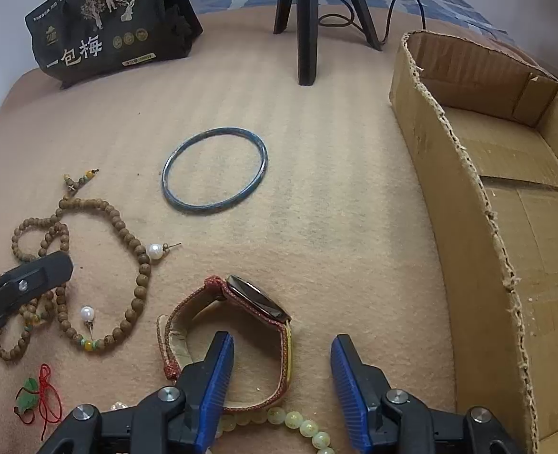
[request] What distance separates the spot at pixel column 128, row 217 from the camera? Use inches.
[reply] The camera is 6.7 inches from the spot at pixel column 128, row 217.
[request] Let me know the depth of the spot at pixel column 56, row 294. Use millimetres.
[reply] Maybe 143 millimetres.
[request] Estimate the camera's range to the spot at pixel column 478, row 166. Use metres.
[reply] Looks like 0.157 metres.
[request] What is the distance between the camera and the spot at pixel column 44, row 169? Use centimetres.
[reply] That's 21.5 centimetres.
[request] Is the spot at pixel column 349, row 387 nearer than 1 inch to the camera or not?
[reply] No.
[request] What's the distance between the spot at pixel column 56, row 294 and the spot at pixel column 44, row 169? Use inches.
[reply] approx 6.0 inches
